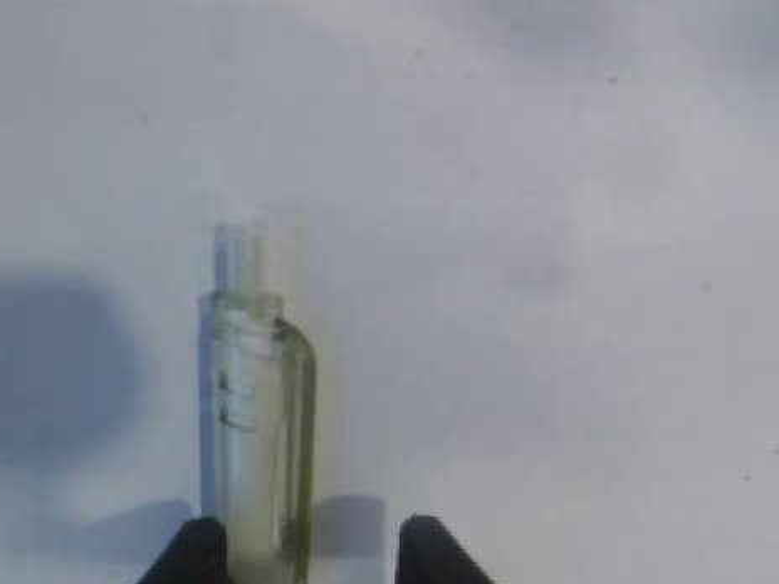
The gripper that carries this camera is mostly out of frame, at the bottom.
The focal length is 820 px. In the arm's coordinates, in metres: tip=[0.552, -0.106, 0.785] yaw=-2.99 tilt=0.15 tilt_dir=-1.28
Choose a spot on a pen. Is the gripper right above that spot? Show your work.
Pen: pixel (256, 455)
Spot straight below the gripper: (312, 552)
Offset right in the picture ≈ -0.008 m
Offset up in the picture ≈ 0.017 m
Picture right, in the arm's axes = (cos(yaw), sin(yaw)) = (cos(-2.99), sin(-2.99)) = (-0.989, -0.151)
Picture up, in the arm's axes = (-sin(yaw), cos(yaw)) = (0.151, -0.989)
Move = offset right · picture right + offset up · picture up = -0.008 · (-0.989, -0.151) + 0.017 · (0.151, -0.989) = (0.010, -0.016) m
New position = tip + move = (0.552, -0.106) + (0.010, -0.016) = (0.562, -0.122) m
Length of the move = √(0.010² + (-0.016)²) = 0.019 m
Lined up (within 0.02 m)? 0.019 < 0.02, so yes
